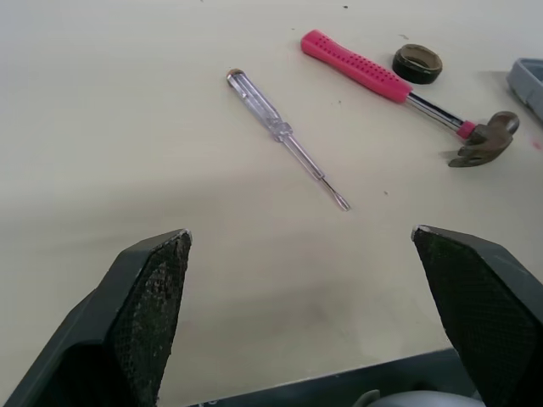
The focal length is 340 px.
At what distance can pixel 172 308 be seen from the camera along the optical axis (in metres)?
0.085

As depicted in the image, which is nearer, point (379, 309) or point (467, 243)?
point (467, 243)

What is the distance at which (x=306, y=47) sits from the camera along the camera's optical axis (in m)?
0.245

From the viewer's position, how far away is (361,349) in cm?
13.3

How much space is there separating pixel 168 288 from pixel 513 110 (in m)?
0.283

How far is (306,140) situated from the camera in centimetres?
19.6

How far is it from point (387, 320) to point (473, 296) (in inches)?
2.88

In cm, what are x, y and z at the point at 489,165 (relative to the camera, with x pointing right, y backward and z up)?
(14.0, -21.2, 2.4)

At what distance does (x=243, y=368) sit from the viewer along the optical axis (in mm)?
119

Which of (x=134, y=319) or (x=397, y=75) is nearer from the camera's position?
(x=134, y=319)

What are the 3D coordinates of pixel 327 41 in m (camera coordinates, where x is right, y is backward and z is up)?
(0.041, -0.245, 0.118)

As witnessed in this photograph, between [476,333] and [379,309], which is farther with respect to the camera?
[379,309]

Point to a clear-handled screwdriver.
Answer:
(284, 136)

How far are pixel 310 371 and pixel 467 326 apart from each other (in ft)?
0.223

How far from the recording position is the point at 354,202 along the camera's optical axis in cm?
17.4

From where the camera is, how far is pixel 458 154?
0.681ft

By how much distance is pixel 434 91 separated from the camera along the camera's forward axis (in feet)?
0.817
